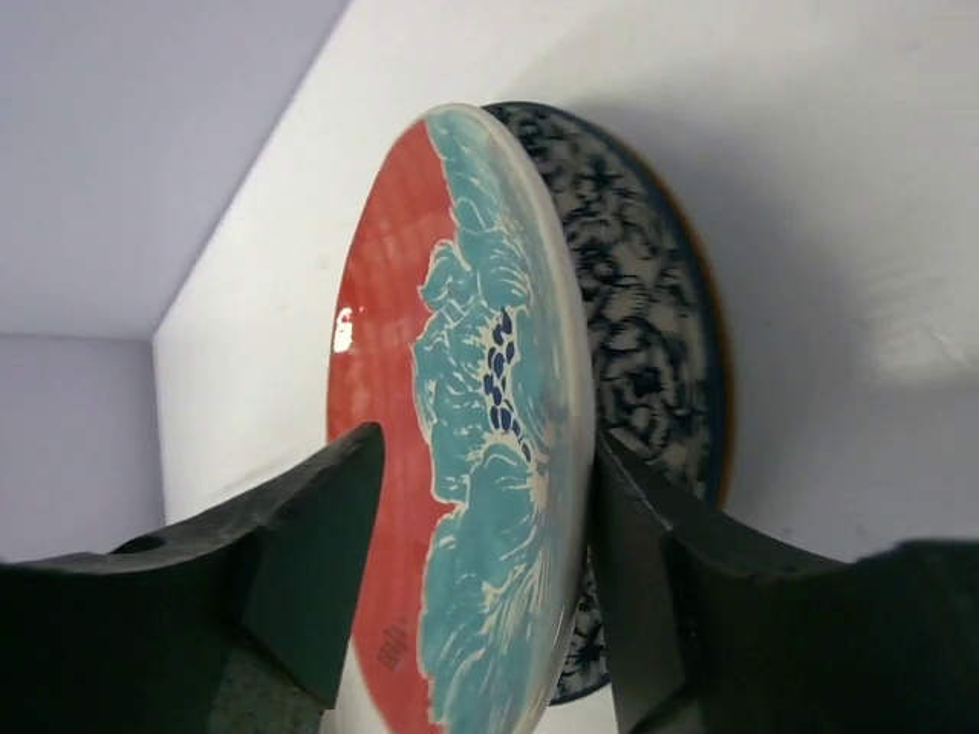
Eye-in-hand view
To place the red plate near (375, 337) at the blue-patterned plate near (658, 306), the robot would have to move it horizontally to the right in the image.
Pushing the red plate near (375, 337) to the blue-patterned plate near (658, 306) moves it, in depth from the camera, closer
